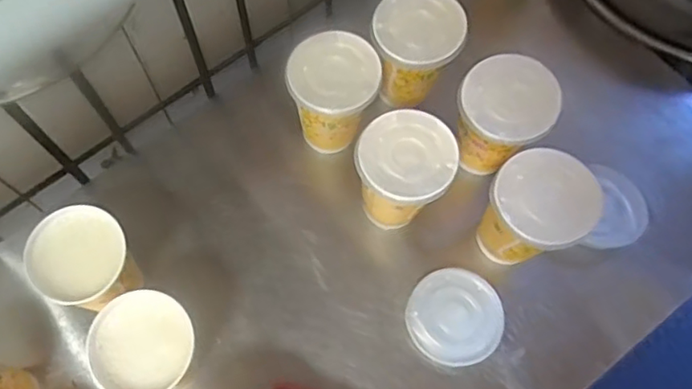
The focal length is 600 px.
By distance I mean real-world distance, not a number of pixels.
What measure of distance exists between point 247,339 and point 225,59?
1.028 ft

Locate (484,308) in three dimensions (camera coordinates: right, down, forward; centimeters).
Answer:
(11.8, 9.8, 52.7)

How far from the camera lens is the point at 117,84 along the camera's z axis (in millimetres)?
564

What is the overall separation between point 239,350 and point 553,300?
0.288 m

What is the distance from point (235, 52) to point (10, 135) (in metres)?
0.251

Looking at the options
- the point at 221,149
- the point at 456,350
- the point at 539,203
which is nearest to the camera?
the point at 539,203

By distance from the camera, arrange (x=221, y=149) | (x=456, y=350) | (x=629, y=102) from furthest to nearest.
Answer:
(x=221, y=149), (x=629, y=102), (x=456, y=350)

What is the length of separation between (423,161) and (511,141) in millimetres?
75

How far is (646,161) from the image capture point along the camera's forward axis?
0.609 m

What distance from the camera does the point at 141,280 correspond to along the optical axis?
53.1cm

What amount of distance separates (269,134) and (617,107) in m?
0.375

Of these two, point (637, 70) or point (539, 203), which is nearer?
point (539, 203)

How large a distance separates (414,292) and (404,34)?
0.734ft

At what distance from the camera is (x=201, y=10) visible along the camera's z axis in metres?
0.567

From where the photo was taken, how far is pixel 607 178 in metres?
0.583

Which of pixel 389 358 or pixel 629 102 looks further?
pixel 629 102

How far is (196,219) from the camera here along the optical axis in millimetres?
606

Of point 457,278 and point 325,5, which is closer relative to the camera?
point 457,278

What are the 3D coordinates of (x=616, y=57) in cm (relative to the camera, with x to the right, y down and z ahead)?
(27.7, -14.1, 64.9)

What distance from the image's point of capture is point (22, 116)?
0.517 meters

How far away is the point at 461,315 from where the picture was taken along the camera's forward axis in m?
0.526

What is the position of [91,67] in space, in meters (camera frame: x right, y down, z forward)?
(-0.232, -0.115, 0.525)

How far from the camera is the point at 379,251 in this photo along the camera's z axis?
1.847 feet
